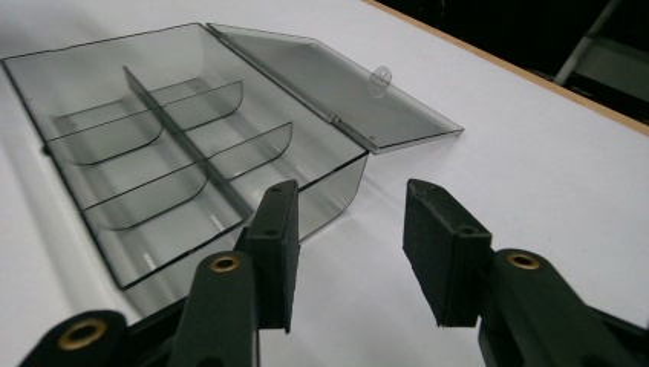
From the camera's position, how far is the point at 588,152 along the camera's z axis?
10.65 inches

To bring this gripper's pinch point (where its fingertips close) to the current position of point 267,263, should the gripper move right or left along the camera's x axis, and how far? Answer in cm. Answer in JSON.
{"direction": "left", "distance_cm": 2.1}

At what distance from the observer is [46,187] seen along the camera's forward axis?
0.186 m

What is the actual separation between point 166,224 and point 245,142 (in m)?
0.061

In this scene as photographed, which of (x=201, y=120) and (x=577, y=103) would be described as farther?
(x=577, y=103)

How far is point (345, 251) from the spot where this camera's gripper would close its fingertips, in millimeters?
73

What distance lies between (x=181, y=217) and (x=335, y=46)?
251mm

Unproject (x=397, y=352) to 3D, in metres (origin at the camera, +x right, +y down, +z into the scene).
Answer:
(0.033, 0.075, 0.147)

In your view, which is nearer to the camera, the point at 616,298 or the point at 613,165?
the point at 616,298

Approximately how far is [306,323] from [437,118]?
201 mm

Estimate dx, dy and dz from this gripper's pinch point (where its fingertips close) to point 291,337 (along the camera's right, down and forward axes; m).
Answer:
(-0.023, 0.059, 0.034)

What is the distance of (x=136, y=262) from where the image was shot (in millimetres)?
160

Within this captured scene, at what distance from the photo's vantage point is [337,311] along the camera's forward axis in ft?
0.514

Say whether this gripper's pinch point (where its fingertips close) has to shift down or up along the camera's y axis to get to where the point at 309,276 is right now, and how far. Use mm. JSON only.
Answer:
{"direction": "down", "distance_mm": 38}

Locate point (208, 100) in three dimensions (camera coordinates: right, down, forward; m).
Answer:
(-0.078, -0.058, 0.226)

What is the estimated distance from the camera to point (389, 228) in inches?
7.63

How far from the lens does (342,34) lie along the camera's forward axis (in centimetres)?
37.0

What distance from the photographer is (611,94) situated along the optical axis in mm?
1486

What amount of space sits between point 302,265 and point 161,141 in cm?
12.6

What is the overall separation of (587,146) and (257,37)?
0.317 meters

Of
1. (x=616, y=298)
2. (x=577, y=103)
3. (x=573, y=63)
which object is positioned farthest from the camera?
(x=573, y=63)

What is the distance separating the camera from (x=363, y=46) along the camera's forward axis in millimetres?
354

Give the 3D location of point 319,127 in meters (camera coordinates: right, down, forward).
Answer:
(-0.002, -0.033, 0.191)

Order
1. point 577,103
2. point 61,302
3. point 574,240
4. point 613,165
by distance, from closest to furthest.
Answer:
point 61,302, point 574,240, point 613,165, point 577,103

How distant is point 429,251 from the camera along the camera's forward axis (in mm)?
80

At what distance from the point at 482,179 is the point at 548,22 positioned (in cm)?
167.1

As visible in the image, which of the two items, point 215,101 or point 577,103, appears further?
point 577,103
